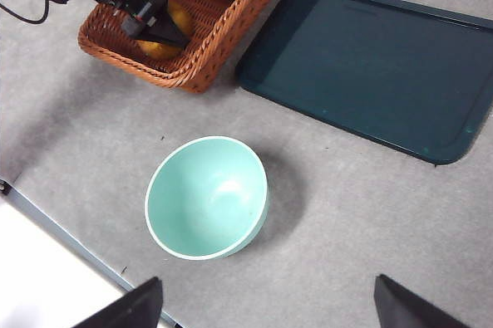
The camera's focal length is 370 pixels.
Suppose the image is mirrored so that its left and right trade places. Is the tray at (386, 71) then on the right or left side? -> left
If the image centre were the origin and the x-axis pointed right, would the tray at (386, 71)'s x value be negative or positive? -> positive
